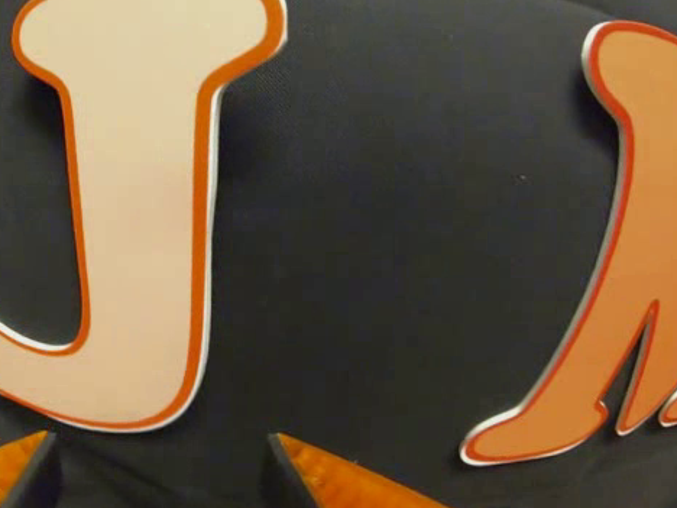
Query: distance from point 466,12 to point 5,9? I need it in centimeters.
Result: ~27.3 centimeters
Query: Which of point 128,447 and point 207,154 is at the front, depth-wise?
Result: Point 207,154
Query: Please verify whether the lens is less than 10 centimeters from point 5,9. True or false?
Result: False
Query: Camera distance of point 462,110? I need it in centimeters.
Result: ~23.1 centimeters
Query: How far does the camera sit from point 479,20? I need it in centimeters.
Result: ~21.7 centimeters
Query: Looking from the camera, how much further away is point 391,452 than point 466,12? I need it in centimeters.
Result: ~9.7 centimeters
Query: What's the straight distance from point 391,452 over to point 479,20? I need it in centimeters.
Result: ~31.3 centimeters
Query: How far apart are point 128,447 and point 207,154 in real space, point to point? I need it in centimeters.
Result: ~26.9 centimeters
